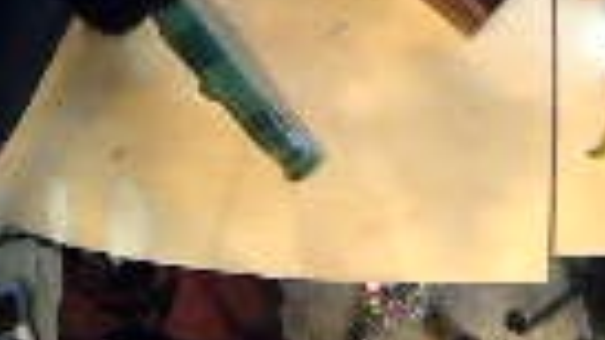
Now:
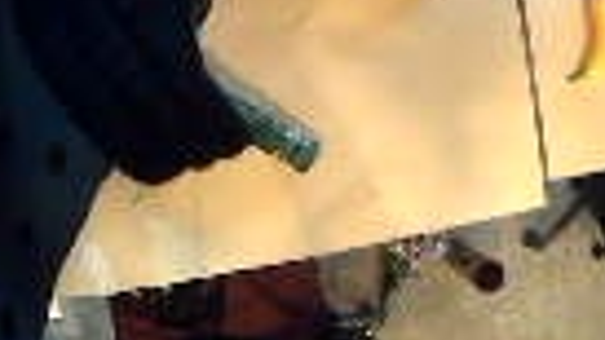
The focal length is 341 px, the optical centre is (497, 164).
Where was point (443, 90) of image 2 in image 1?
[463, 136]
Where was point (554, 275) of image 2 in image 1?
out of view
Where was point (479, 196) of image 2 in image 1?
[477, 255]
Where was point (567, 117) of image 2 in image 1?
[581, 193]
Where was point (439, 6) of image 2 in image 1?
[476, 53]
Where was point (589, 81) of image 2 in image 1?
out of view
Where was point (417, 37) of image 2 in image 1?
[448, 78]
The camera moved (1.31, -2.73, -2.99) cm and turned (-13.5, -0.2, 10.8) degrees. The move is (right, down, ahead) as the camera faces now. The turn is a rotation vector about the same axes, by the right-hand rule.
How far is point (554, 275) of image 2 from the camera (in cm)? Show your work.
Same point in image 1: out of view, so can't triangulate
Estimated depth: about 130.7 cm
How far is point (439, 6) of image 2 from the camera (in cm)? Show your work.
Same point in image 1: (476, 53)
Lens distortion: too large to triangulate
Estimated depth: about 41.7 cm
